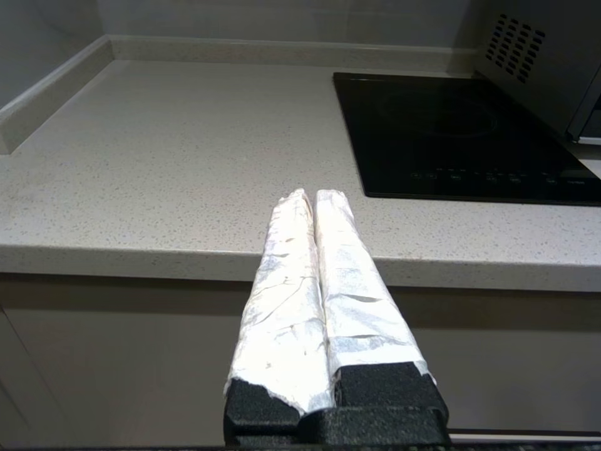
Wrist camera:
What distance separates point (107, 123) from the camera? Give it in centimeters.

58.8 centimeters.

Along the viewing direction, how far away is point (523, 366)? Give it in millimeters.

565 millimeters.

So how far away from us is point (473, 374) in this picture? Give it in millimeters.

579 millimeters.

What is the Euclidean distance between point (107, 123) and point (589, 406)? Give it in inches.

32.9 inches.

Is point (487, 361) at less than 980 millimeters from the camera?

Yes.

